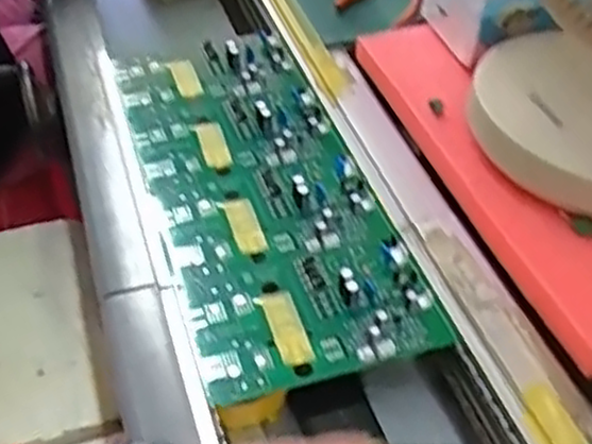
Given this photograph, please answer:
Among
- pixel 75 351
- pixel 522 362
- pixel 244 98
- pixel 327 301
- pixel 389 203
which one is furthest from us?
pixel 75 351

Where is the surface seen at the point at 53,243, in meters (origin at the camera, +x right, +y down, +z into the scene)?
(-0.269, 0.024, 0.872)

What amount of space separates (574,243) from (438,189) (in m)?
0.108

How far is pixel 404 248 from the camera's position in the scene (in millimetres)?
556

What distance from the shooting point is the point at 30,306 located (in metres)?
0.808

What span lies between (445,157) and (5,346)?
46.8cm

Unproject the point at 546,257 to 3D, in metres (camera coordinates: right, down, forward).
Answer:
(0.158, 0.022, 0.503)

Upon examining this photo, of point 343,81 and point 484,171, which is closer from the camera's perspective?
point 484,171

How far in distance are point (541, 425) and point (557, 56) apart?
0.911 feet

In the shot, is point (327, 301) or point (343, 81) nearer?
point (327, 301)

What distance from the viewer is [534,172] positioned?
1.766 feet

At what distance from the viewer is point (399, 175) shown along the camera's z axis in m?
0.600

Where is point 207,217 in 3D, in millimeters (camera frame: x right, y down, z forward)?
(-65, -4, 583)

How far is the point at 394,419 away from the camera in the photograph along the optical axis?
21.88 inches

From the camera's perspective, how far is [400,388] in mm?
568

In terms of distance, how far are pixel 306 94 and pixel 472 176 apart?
0.609 ft

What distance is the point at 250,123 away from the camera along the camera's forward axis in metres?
0.660

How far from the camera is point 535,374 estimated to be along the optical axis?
1.532 ft

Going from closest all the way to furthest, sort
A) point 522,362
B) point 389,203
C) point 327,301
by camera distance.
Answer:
point 522,362, point 327,301, point 389,203

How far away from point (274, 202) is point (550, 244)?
201 millimetres

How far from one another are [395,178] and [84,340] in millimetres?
364

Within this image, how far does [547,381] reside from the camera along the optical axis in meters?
0.466

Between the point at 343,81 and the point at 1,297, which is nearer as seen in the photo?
the point at 343,81
